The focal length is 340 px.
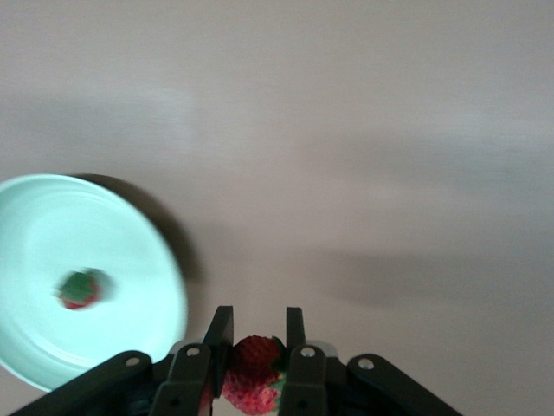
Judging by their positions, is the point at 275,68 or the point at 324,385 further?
the point at 275,68

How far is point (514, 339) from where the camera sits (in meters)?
0.267

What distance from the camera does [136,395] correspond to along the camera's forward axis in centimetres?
10.4

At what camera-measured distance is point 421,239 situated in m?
0.257

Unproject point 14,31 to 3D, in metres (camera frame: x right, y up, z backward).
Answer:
(-0.204, 0.138, -0.257)

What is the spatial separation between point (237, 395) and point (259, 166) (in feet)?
0.538

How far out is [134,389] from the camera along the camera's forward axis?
0.340ft

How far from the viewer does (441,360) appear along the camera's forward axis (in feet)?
0.909

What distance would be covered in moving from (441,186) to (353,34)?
0.126m

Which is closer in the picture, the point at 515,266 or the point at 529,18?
the point at 529,18

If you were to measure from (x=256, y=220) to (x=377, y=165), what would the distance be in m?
0.102

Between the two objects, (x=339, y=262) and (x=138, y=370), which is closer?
(x=138, y=370)

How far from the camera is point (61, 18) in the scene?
251 mm

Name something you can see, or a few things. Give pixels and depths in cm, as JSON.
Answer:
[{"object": "plate", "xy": [52, 230], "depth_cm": 28.5}]

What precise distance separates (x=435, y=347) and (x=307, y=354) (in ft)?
0.685

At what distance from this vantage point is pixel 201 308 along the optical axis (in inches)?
11.42

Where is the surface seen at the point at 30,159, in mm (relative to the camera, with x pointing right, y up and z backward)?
(-208, 44, -278)

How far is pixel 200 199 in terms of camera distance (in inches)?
10.61
